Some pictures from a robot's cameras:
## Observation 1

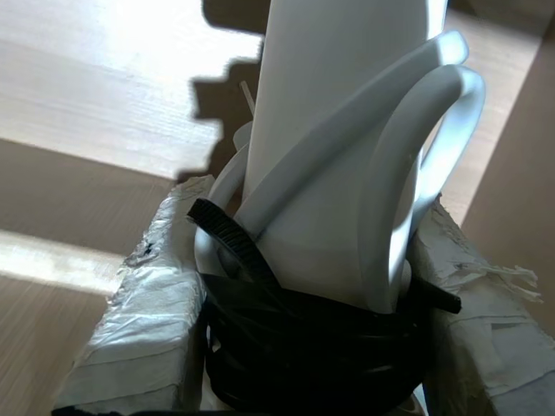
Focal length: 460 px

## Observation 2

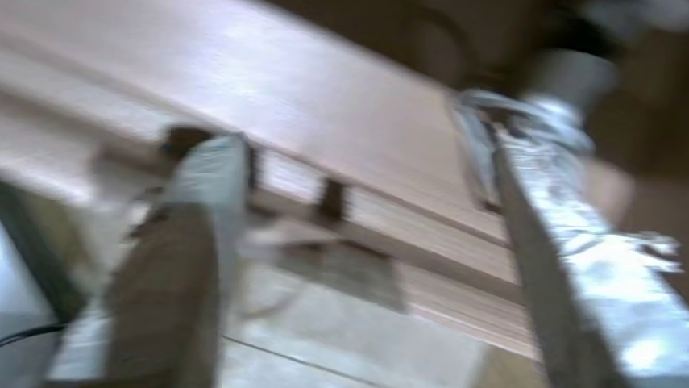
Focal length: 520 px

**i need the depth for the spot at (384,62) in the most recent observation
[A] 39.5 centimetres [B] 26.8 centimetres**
A

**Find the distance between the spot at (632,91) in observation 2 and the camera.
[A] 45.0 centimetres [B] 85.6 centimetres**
A

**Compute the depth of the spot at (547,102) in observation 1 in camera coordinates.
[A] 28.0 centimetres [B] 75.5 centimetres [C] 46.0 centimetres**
A

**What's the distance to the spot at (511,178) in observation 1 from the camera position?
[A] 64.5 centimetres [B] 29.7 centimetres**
B

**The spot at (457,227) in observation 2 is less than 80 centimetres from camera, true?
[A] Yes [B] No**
A

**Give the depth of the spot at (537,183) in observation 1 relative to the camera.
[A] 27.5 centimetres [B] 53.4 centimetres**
A

